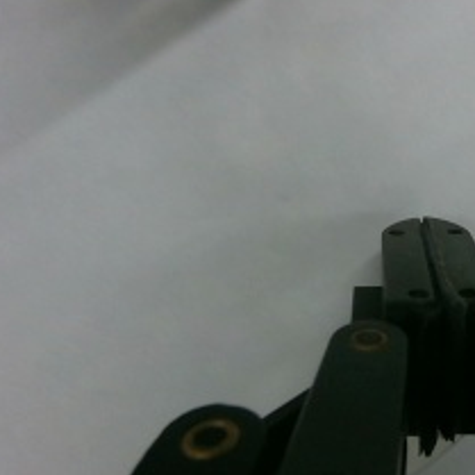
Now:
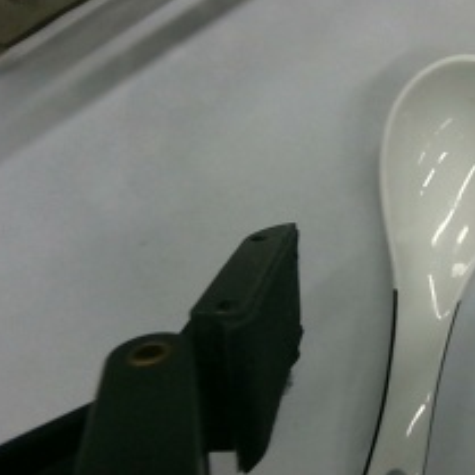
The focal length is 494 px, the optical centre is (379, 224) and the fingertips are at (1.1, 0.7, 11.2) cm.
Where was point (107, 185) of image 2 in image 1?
[239, 120]
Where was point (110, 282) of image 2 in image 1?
[241, 245]
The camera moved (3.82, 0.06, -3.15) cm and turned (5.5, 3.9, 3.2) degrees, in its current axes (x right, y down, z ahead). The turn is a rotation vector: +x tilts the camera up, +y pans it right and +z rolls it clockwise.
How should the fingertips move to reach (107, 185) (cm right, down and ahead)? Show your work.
Same point in image 1: (239, 120)
Lens distortion: small
Without the rotation = (239, 120) rotated by (-5.5, -3.9, -3.2) degrees = (200, 176)
Shift in x = 200 − 107 = 93 px
Pixels from centre = 200 − 379 = -179 px
Depth = (focal length × move right − pixels from centre × move ahead) ÷ shift = (494 × 3.82 − (-179) × (-3.15)) ÷ 93 = (1887.08 − 563.85) ÷ 93 = 1323.23 ÷ 93 = 14.2 cm
Right of the camera = (x − centre x) × depth ÷ focal length = (107 − 379) × 14.2 ÷ 494 = -7.8 cm
Down from the camera = (y − centre y) × depth ÷ focal length = (185 − 224) × 14.2 ÷ 494 = -1.1 cm
From the fingertips = (right, down, depth) − fingertips = (-7.8, -1.1, 14.2) − (1.1, 0.7, 11.2) = (-8.9, -1.8, 3.0) cm
Would the fingertips close on that exact spot? no
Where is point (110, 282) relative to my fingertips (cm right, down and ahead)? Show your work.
Same point in image 1: (241, 245)
Lens distortion: small
Without the rotation = (241, 245) rotated by (-5.5, -3.9, -3.2) degrees = (205, 303)
Shift in x = 205 − 110 = 95 px
Pixels from centre = 205 − 379 = -174 px
Depth = (focal length × move right − pixels from centre × move ahead) ÷ shift = (494 × 3.82 − (-174) × (-3.15)) ÷ 95 = (1887.08 − 548.1) ÷ 95 = 1338.98 ÷ 95 = 14.1 cm
Right of the camera = (x − centre x) × depth ÷ focal length = (110 − 379) × 14.1 ÷ 494 = -7.7 cm
Down from the camera = (y − centre y) × depth ÷ focal length = (282 − 224) × 14.1 ÷ 494 = 1.7 cm
From the fingertips = (right, down, depth) − fingertips = (-7.7, 1.7, 14.1) − (1.1, 0.7, 11.2) = (-8.8, 1.0, 2.9) cm
Would the fingertips close on that exact spot? no
